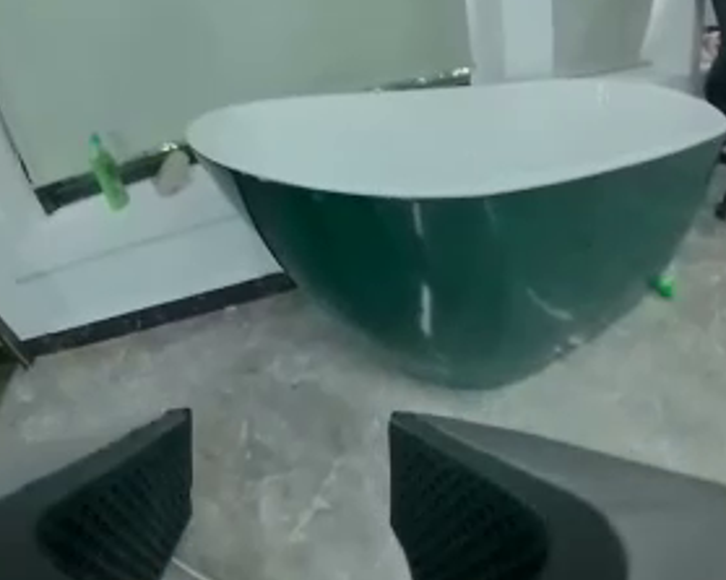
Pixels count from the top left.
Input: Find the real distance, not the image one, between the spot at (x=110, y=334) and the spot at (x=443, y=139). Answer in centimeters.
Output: Approx. 130.2 centimeters
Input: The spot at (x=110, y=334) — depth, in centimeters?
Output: Approx. 122.8 centimeters
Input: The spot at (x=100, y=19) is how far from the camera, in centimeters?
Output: Approx. 78.0 centimeters
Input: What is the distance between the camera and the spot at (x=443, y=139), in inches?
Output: Approx. 42.7 inches
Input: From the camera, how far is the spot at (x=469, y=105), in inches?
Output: Approx. 42.6 inches
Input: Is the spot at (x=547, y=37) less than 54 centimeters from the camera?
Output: No
